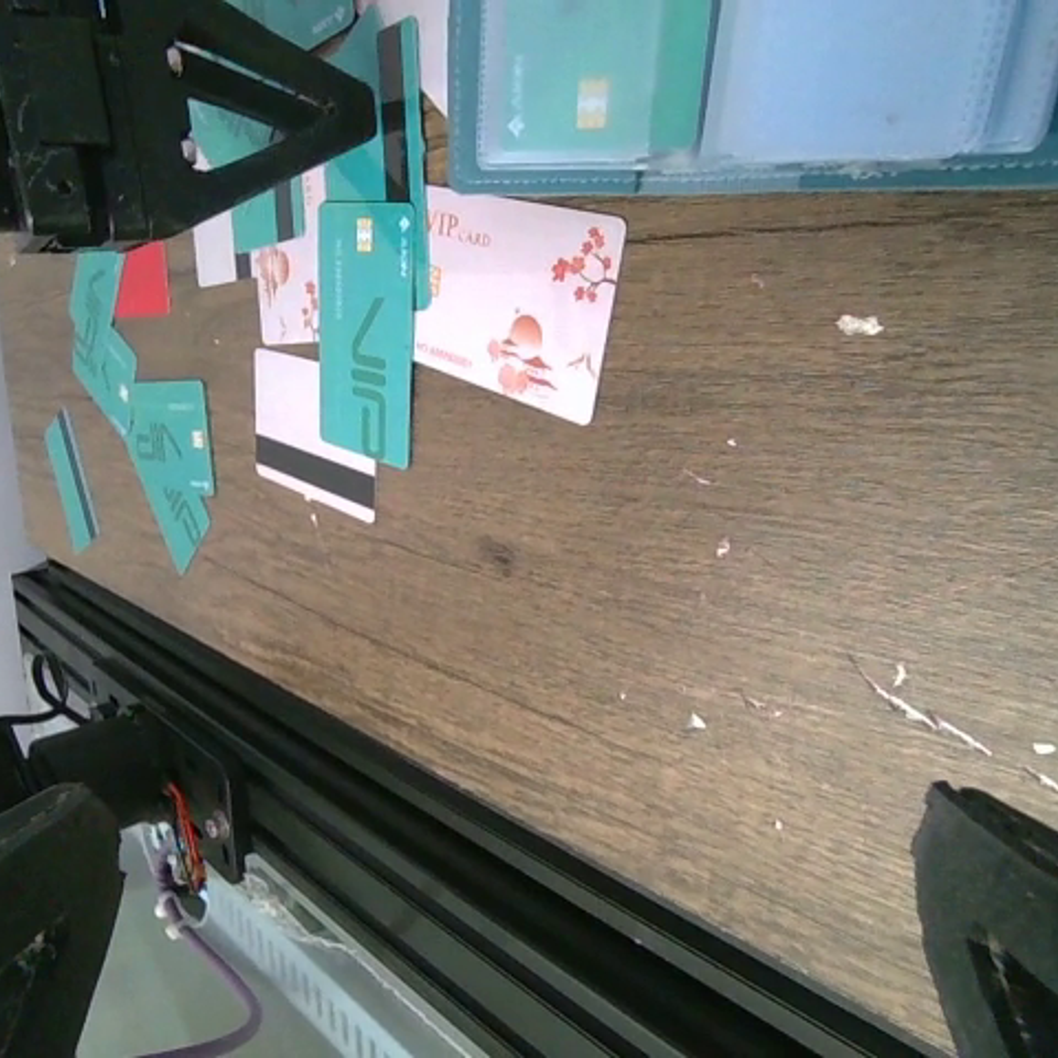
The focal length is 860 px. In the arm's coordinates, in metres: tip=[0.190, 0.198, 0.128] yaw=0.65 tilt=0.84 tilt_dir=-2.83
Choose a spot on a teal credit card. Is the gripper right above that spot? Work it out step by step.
Teal credit card: at (366, 236)
Where the gripper would land: (937, 623)
Gap right in the image ≈ -0.187 m
Gap up in the image ≈ 0.094 m
Image right, in the arm's axes = (cos(yaw), sin(yaw)) = (cos(0.65), sin(0.65)) = (0.796, 0.605)
Image up, in the arm's axes = (-sin(yaw), cos(yaw)) = (-0.605, 0.796)
Move = gap right · image right + gap up · image up = -0.187 · (0.796, 0.605) + 0.094 · (-0.605, 0.796) = (-0.206, -0.038) m
Target = tip + move = (0.190, 0.198) + (-0.206, -0.038) = (-0.016, 0.160) m
Length of the move = √((-0.206)² + (-0.038)²) = 0.209 m
Lined up (within 0.02 m)? 0.209 ≥ 0.02, so no
